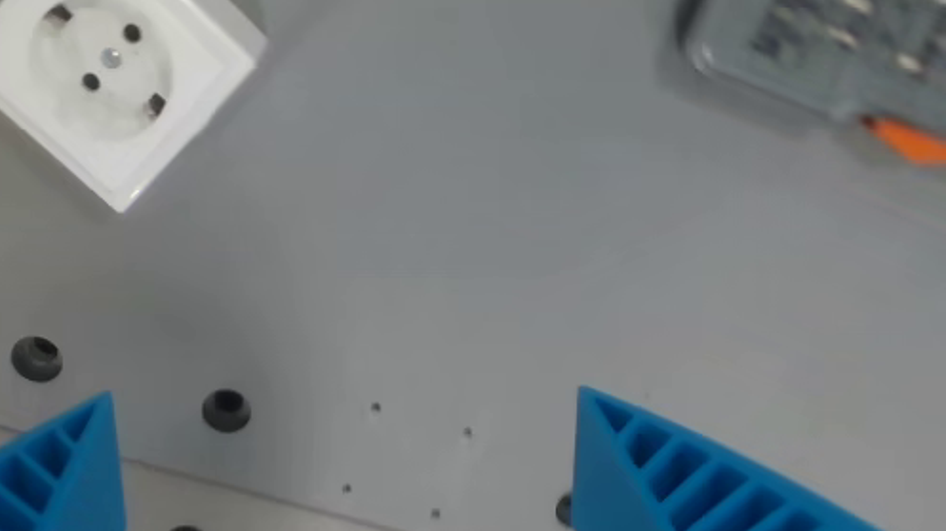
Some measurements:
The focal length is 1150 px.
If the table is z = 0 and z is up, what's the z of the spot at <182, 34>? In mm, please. Its height is 48mm.
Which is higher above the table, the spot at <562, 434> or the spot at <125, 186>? The spot at <125, 186> is higher.
